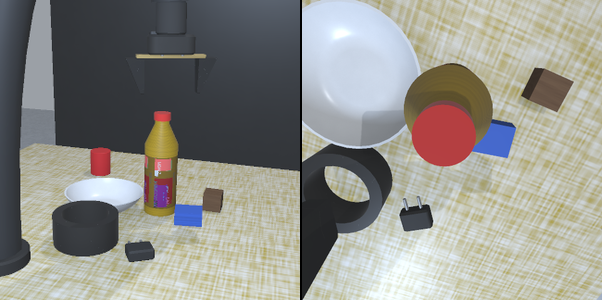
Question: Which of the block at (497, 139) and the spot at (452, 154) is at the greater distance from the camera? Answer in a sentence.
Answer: Ranking the block at (497, 139) and the spot at (452, 154) by depth, the farther comes out as the block at (497, 139).

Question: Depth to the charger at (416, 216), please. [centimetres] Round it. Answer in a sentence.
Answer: The z-distance from the camera to the charger at (416, 216) is 33 centimeters.

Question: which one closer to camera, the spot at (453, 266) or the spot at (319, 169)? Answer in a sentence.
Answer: Of the spot at (453, 266) and the spot at (319, 169), the shallower in depth is the spot at (319, 169).

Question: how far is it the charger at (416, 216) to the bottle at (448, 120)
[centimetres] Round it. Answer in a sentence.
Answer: A straight line from the charger at (416, 216) to the bottle at (448, 120) would be 25 centimeters long.

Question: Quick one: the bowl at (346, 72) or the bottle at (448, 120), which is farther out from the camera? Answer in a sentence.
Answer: Between the bowl at (346, 72) and the bottle at (448, 120), the one that lies farther from the camera is the bowl.

